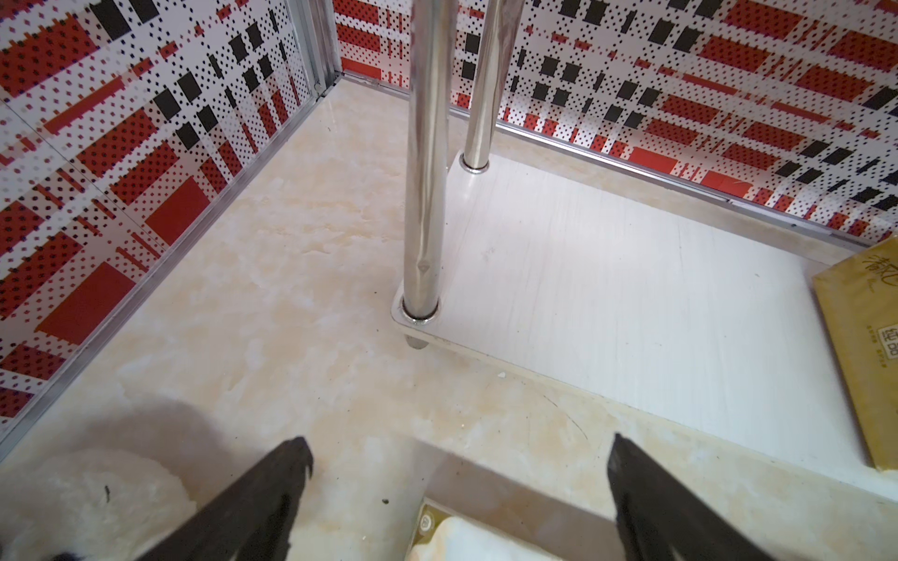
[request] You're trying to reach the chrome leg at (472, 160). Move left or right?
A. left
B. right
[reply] B
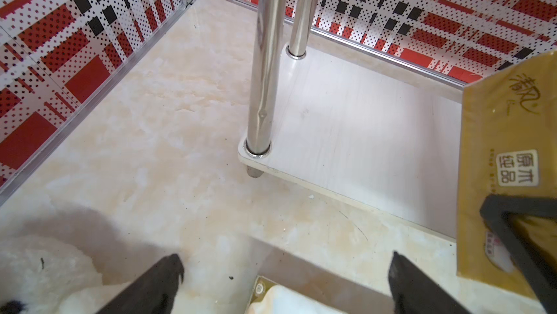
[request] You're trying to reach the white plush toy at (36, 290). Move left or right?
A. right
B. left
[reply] B
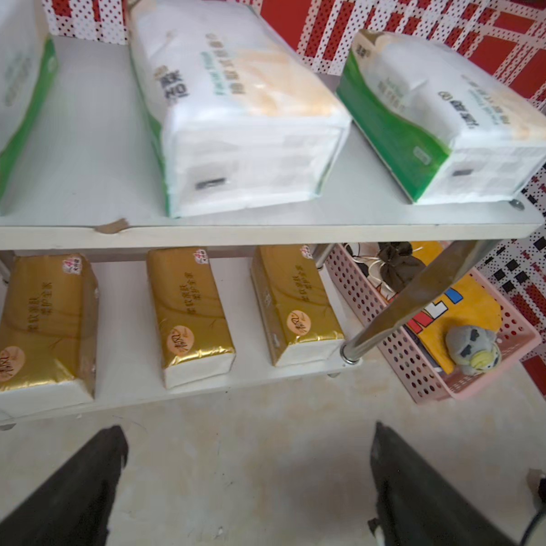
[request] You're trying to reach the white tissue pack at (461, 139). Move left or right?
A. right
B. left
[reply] A
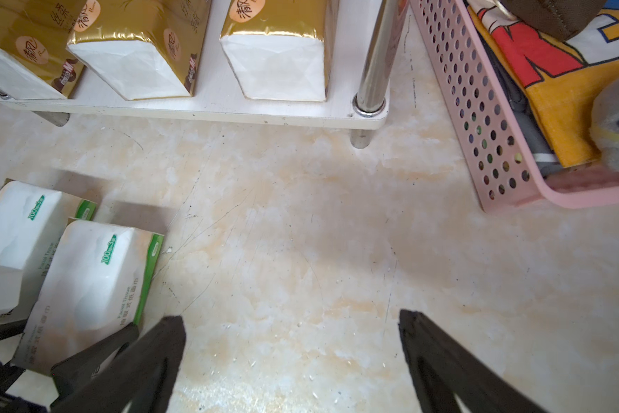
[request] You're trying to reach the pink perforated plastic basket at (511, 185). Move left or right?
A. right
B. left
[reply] A
